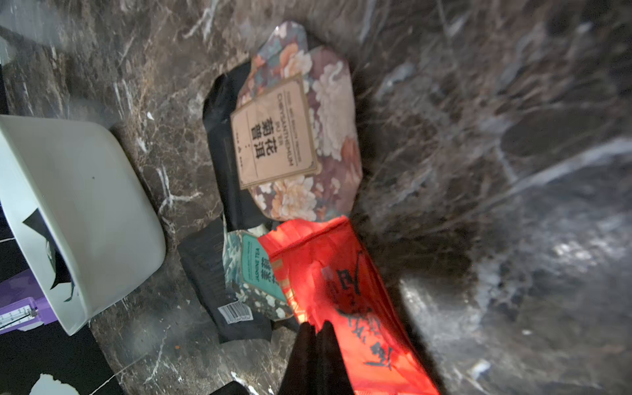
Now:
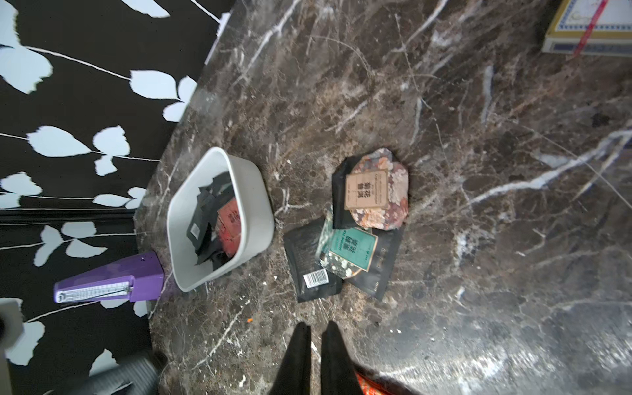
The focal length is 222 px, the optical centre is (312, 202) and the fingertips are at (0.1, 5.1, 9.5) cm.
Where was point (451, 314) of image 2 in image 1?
out of view
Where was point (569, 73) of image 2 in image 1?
out of view
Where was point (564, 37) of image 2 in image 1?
out of view
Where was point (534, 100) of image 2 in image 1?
out of view
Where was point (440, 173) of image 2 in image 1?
[439, 114]
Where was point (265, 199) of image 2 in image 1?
[133, 190]
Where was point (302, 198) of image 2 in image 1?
[186, 183]
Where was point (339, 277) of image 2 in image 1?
[268, 318]
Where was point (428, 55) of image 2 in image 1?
out of view
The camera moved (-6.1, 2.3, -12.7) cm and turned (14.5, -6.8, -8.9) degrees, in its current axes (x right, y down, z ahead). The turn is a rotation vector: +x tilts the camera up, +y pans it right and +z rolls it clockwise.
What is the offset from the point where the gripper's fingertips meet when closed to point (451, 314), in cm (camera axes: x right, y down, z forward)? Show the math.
Match in image 1: out of view, so can't triangulate
Estimated depth ≈ 19.4 cm
Right of the camera ≈ 12.2 cm
Down from the camera ≈ 9.1 cm
From the fingertips = (right, down, depth) - fingertips = (12.2, 9.1, 19.4) - (0.1, 5.1, 9.5) = (12.1, 4.0, 9.9) cm
Is that point where the fingertips would close? no
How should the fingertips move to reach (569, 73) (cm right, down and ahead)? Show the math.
Match in image 1: out of view, so can't triangulate
Estimated depth ≈ 15.2 cm
Right of the camera ≈ 17.7 cm
Down from the camera ≈ -8.3 cm
From the fingertips = (right, down, depth) - fingertips = (17.7, -8.3, 15.2) - (0.1, 5.1, 9.5) = (17.6, -13.4, 5.7) cm
Is that point where the fingertips would close? no
